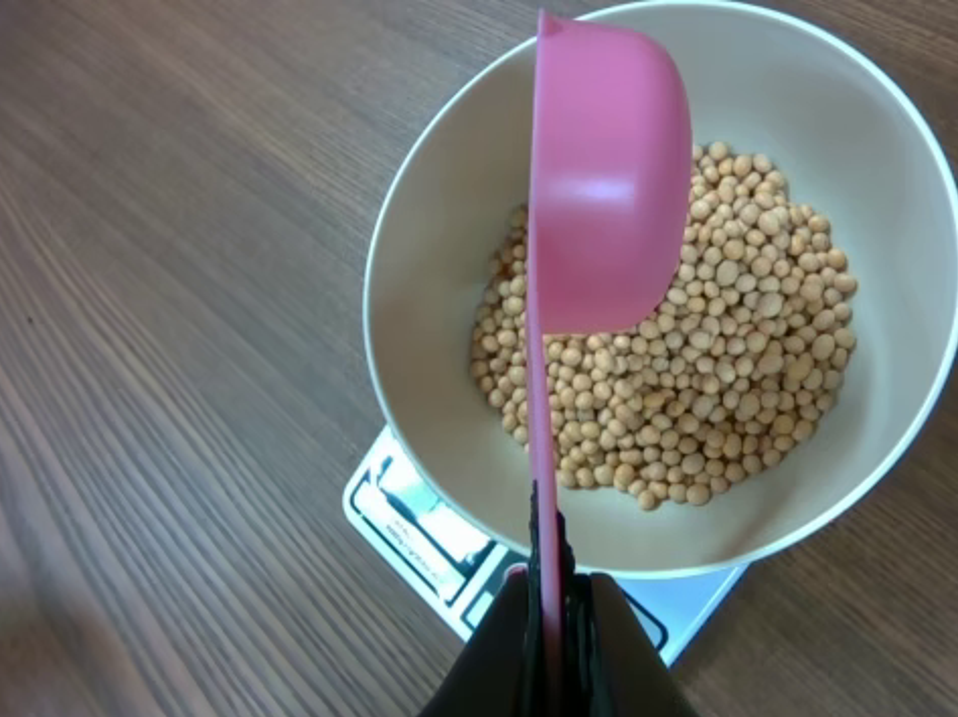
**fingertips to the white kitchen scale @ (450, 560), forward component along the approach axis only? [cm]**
14.1 cm

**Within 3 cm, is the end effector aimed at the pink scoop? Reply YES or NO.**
NO

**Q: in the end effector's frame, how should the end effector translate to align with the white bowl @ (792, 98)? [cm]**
6.9 cm right and 6.2 cm up

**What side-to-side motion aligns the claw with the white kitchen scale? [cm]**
4.7 cm left

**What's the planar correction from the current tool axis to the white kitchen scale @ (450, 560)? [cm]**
4.7 cm left and 11.5 cm down

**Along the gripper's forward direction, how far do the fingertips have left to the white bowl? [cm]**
14.4 cm

